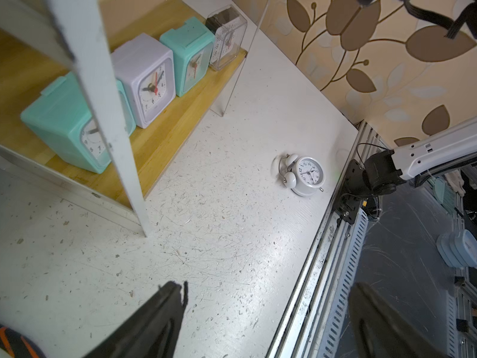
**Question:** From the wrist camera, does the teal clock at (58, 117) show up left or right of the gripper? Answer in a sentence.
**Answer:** Relative to the gripper, the teal clock at (58, 117) is on the left.

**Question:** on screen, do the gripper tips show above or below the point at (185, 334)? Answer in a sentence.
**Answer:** In the photo, the gripper tips are above the point at (185, 334).

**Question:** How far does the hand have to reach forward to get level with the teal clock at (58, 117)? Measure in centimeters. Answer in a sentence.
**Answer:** Looking down the gripper's axis, the fingertips are behind the teal clock at (58, 117) by 7.6 cm.

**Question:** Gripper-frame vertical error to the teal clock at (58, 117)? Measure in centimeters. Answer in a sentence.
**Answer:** In the wrist view, the vertical jog that puts the tool tip in line with the teal clock at (58, 117) is 6.2 cm up.

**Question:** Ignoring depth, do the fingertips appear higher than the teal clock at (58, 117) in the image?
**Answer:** No.

